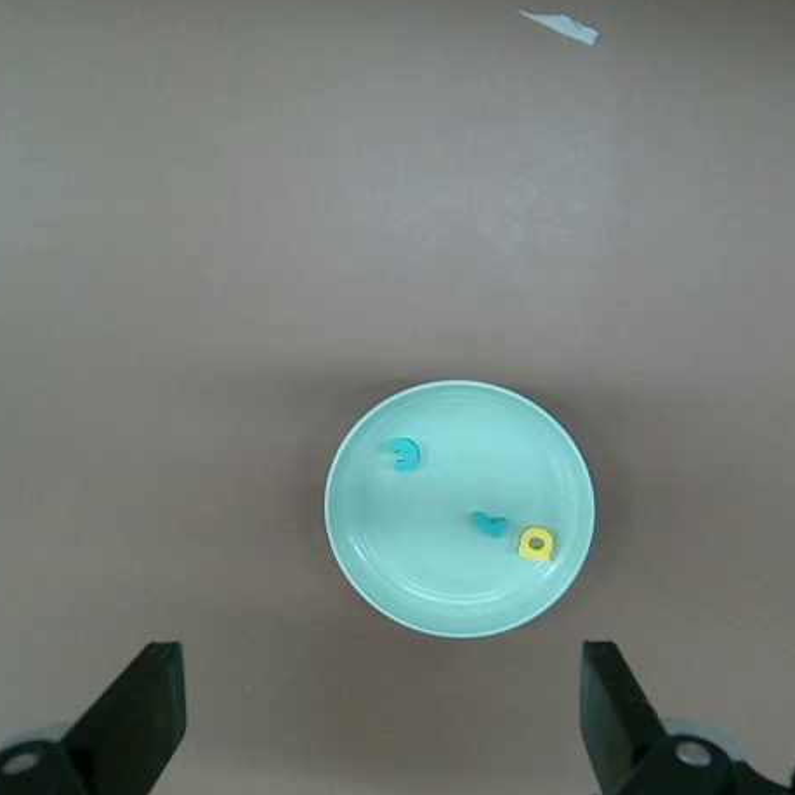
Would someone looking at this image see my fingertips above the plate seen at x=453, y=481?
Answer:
no
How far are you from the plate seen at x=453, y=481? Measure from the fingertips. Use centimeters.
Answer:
34.9 centimeters
